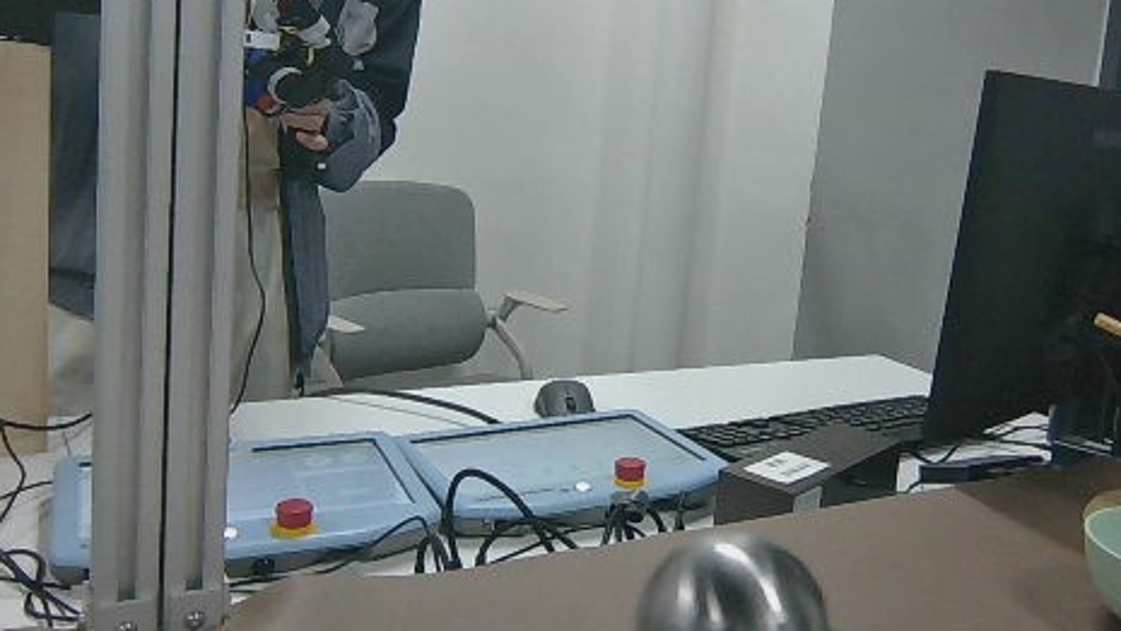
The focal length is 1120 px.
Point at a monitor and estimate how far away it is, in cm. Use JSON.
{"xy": [1069, 234], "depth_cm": 106.9}
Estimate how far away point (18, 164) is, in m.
1.038
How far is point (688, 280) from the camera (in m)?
2.772
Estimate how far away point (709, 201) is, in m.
2.720
